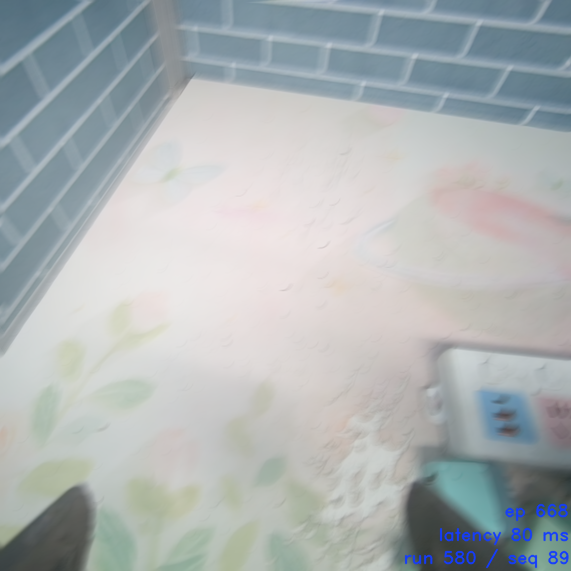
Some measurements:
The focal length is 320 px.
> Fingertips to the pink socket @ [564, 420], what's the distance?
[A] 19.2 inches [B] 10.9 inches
B
